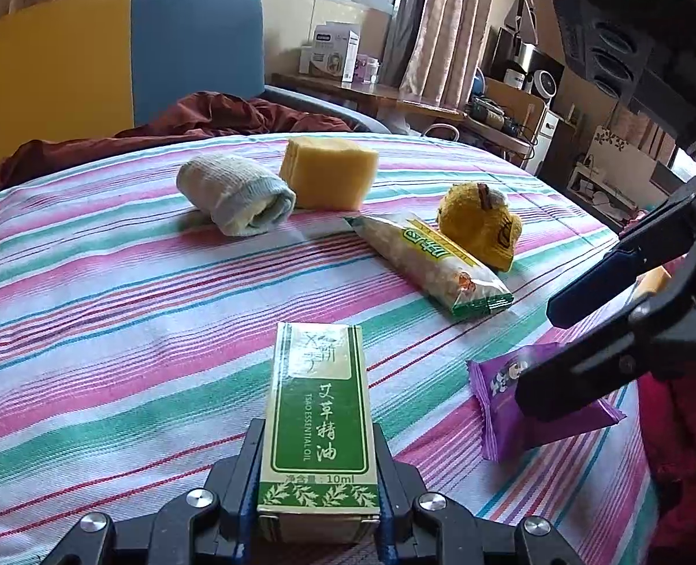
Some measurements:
Can you see a purple packet? (Y/N)
Answer: Y
How far off is the striped tablecloth located at [84, 341] from whoever took this picture?
Answer: roughly 12.7 centimetres
